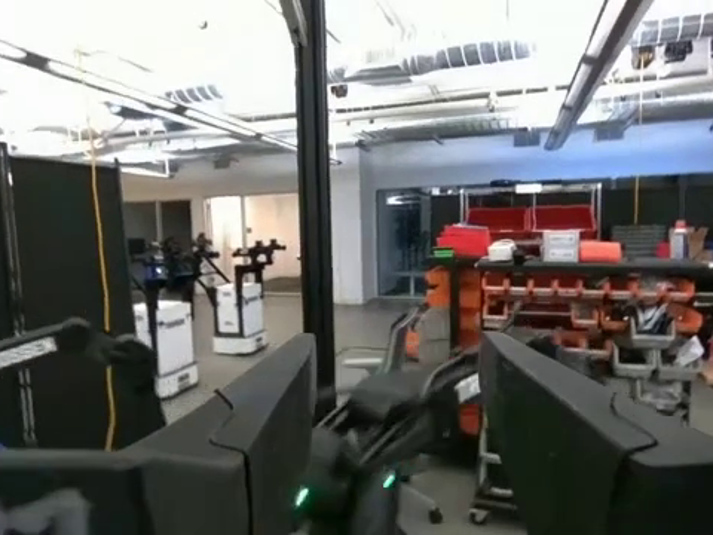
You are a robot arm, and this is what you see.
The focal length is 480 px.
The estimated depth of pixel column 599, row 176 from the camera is 190.5 in.
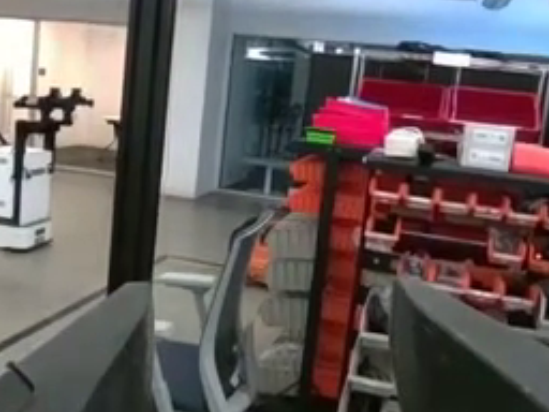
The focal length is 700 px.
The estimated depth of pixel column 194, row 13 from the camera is 217.2 in.
